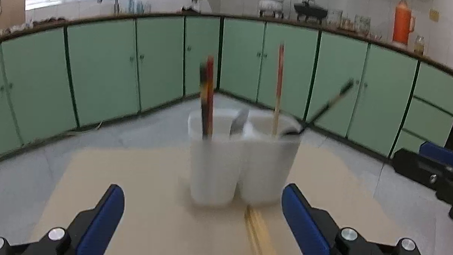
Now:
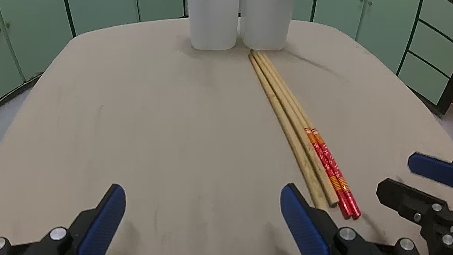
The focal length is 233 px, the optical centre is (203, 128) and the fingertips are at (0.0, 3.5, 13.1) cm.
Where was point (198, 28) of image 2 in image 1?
[198, 189]
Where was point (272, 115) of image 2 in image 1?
out of view
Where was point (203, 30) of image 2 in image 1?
[203, 191]
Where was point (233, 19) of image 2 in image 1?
[233, 183]
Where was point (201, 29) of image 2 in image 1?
[200, 190]
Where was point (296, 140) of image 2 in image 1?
out of view
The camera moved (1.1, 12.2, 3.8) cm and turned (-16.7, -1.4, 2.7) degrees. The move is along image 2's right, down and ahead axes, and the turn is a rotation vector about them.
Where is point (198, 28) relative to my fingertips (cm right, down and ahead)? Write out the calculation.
Match in image 1: (198, 189)
Lens distortion: too large to triangulate
Depth by eye ≈ 28.7 cm
Right of the camera ≈ -0.7 cm
Down from the camera ≈ -13.2 cm
From the fingertips = (right, down, depth) − fingertips = (-0.7, -13.2, 28.7) − (0.0, 3.5, 13.1) = (-0.7, -16.7, 15.6) cm
Between the fingers? no
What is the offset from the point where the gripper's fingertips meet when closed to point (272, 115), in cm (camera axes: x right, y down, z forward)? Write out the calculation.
Match in image 1: out of view, so can't triangulate
Depth by eye ≈ 20.8 cm
Right of the camera ≈ 6.4 cm
Down from the camera ≈ -1.2 cm
From the fingertips = (right, down, depth) − fingertips = (6.4, -1.2, 20.8) − (0.0, 3.5, 13.1) = (6.4, -4.7, 7.7) cm
Between the fingers? no
